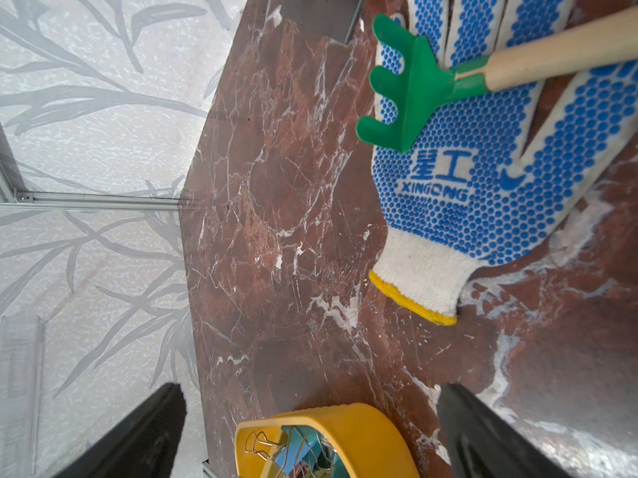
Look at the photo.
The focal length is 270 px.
Input: Can you tell if the green hand rake at x=408, y=95 is closer to the camera than point x=585, y=352? Return a boolean.
Output: False
Input: Estimate the distance from the camera to the tray at x=371, y=430. Give it in centimetres. Just the number.
Output: 19.8
Input: Can you tell how far the blue-dotted white glove at x=474, y=178 is from the camera? Give it in centimetres. Just the number.
Output: 16.4
Input: Guess how far point x=488, y=41 is from the lens. Give it in centimetres. Just the number.
Output: 15.7
Input: Tell me which of point x=86, y=92 and point x=277, y=181 sits nearer to the lens.
Output: point x=277, y=181
Input: Which one is more in the foreground, point x=390, y=445 or point x=536, y=424?
Output: point x=536, y=424
